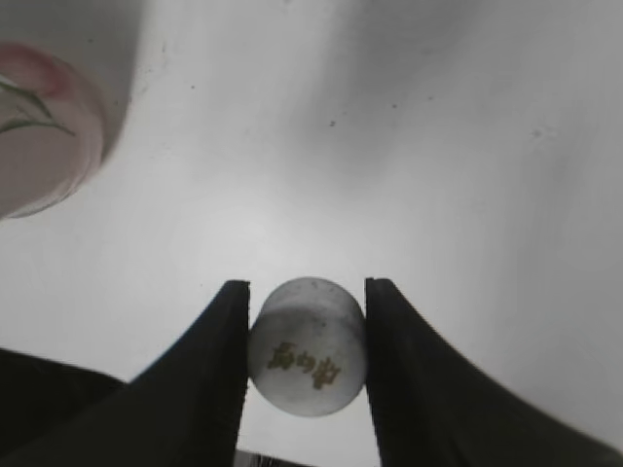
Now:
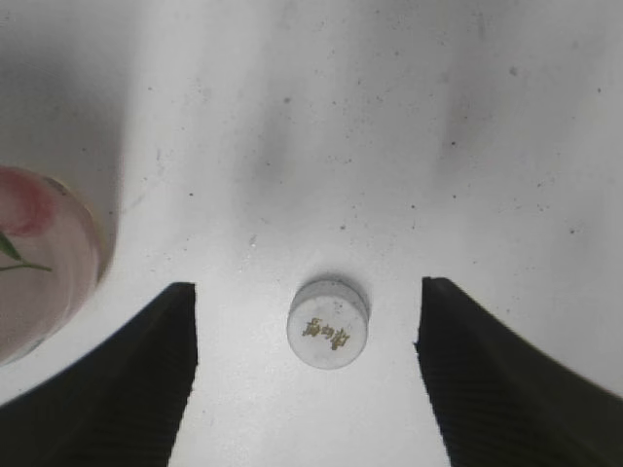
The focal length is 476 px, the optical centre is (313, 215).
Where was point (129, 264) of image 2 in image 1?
[132, 148]
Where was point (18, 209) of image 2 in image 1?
[43, 79]
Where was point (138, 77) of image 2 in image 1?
out of view
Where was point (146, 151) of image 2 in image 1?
[152, 44]
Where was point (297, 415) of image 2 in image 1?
hidden
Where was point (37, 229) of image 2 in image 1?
[58, 99]
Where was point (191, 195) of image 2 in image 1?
[191, 88]
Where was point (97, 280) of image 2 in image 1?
[101, 160]
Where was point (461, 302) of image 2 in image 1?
on the gripper
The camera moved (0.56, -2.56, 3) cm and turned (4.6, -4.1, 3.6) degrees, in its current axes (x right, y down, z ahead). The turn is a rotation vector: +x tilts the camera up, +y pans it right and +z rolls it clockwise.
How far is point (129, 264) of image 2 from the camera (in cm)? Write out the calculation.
Match in image 1: (132, 148)
Lens distortion: small
Without the rotation = (132, 148) rotated by (-4.6, 4.1, -3.6) degrees = (169, 198)
Disparity in y = 198 - 264 = -66 px
Pixels from centre = 198 - 215 = -17 px
Depth = (focal length * move down - pixels from centre * move ahead) / disparity = (476 * (-2.56) - (-17) * 3) / (-66) = (-1218.56 - (-51)) / (-66) = -1167.56 / (-66) = 17.7 cm
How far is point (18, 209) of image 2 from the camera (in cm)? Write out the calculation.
Match in image 1: (43, 79)
Lens distortion: small
Without the rotation = (43, 79) rotated by (-4.6, 4.1, -3.6) degrees = (84, 139)
Disparity in y = 139 - 209 = -70 px
Pixels from centre = 139 - 215 = -76 px
Depth = (focal length * move down - pixels from centre * move ahead) / disparity = (476 * (-2.56) - (-76) * 3) / (-70) = (-1218.56 - (-228)) / (-70) = -990.56 / (-70) = 14.2 cm
